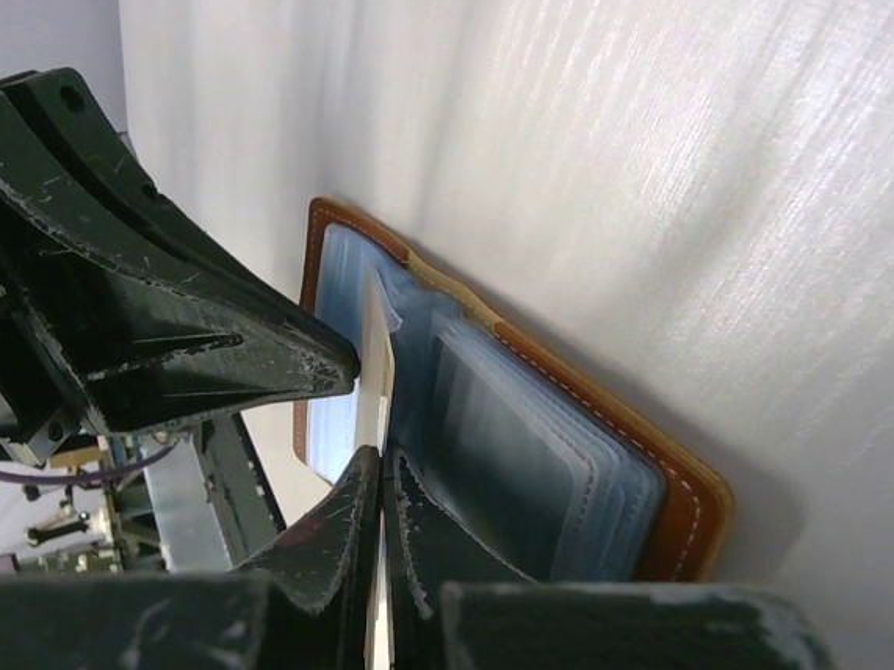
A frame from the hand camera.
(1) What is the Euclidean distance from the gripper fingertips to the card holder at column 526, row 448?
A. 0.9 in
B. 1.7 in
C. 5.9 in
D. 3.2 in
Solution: B
